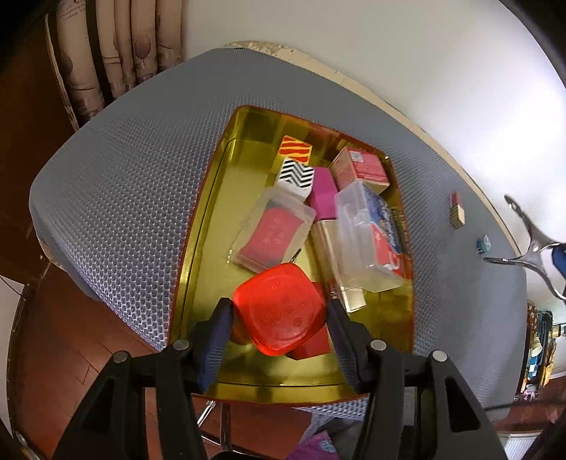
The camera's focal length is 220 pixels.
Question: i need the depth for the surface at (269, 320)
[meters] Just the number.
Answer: 0.105

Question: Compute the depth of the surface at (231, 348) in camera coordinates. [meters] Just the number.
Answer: 0.151

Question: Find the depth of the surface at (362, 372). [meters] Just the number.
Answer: 0.063

